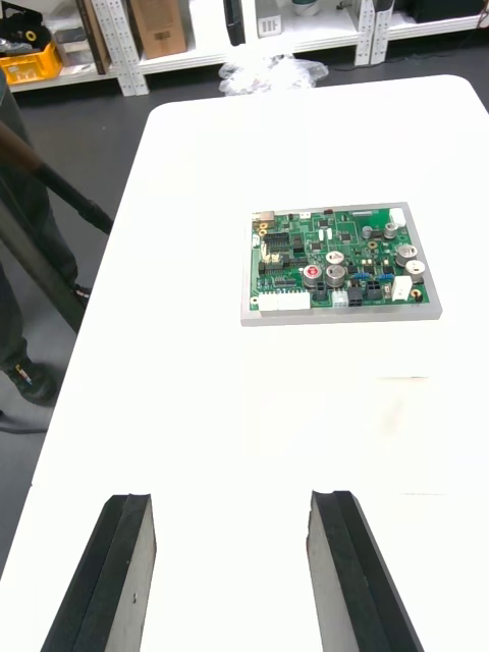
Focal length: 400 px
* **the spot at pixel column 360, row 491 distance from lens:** 0.438 m.
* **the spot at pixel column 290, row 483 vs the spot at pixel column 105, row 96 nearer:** The spot at pixel column 290, row 483.
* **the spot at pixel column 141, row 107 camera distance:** 2.344 m.
